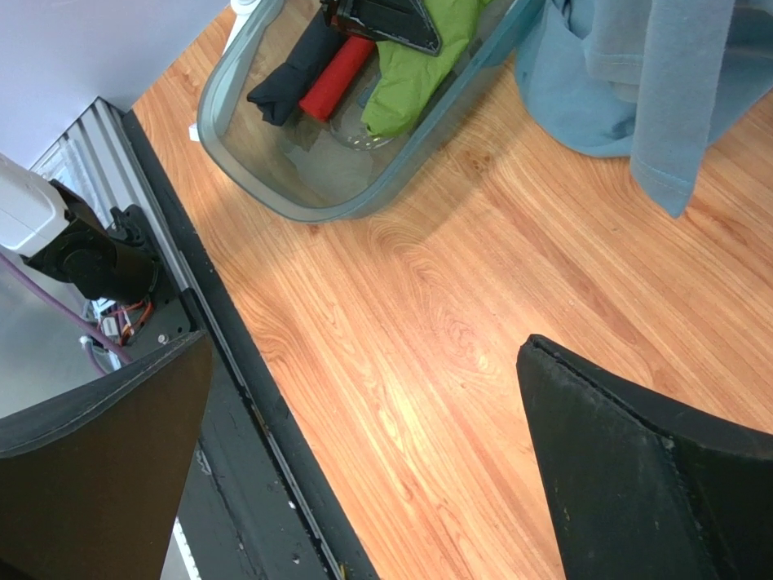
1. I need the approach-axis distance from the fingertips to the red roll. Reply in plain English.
Approximately 393 mm.
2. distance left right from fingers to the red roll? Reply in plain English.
Estimate: 42 mm to the left.
